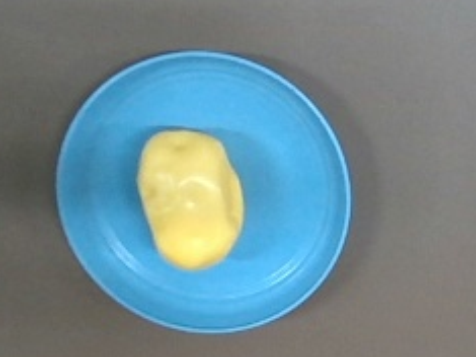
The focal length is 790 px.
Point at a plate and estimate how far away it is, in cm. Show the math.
Pixel: (284, 149)
Opposite edges: (57, 191), (349, 191)
Apparent span = 349 - 57 = 292 px
Physical span ≈ 20.0 cm
Distance from the camera = focal length × physical span / apparent span = 790 × 20.0 / 292 = 54.1 cm
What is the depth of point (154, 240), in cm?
50.9
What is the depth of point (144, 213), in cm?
54.9
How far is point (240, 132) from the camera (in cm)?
52.9
